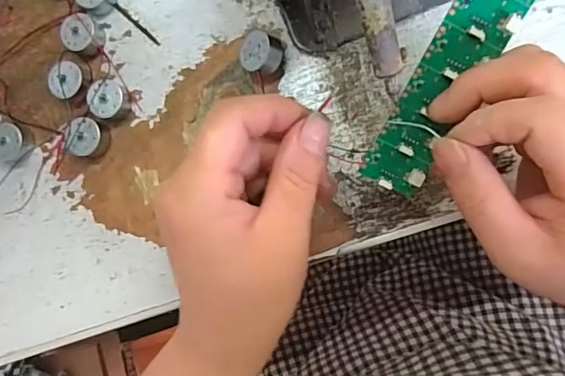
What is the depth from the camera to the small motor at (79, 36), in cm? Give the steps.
Edges: (59, 34), (104, 34)
True span parallel to the image plane ≈ 2.9 cm
Span in the image = 104 - 59 = 45 px
Focal length ≈ 490 px
Depth = focal length × true span / span in the image = 490 × 2.9 / 45 = 31.6 cm
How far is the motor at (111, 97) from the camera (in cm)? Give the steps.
Edges: (85, 100), (129, 100)
True span parallel to the image plane ≈ 2.7 cm
Span in the image = 129 - 85 = 44 px
Depth = focal length × true span / span in the image = 490 × 2.7 / 44 = 30.1 cm
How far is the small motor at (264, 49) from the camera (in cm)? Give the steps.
Edges: (260, 30), (261, 73)
True span parallel to the image plane ≈ 2.6 cm
Span in the image = √((261 - 260)² + (73 - 30)²) = 43 px
Depth = focal length × true span / span in the image = 490 × 2.6 / 43 = 29.6 cm
